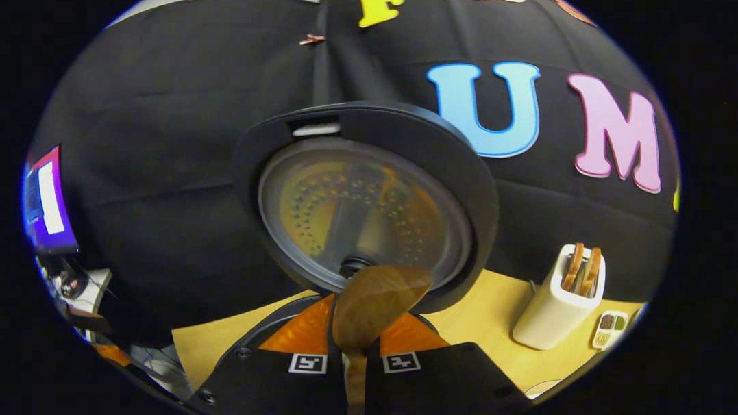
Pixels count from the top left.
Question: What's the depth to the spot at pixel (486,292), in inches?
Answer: 18.9 in

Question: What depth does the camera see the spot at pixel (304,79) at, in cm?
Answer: 87.5 cm

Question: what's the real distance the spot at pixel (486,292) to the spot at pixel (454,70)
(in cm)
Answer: 76.0 cm

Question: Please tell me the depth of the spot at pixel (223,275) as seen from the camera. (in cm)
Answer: 78.8 cm

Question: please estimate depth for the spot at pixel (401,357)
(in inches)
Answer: 2.6 in

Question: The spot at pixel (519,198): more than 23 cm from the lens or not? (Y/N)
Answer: Y

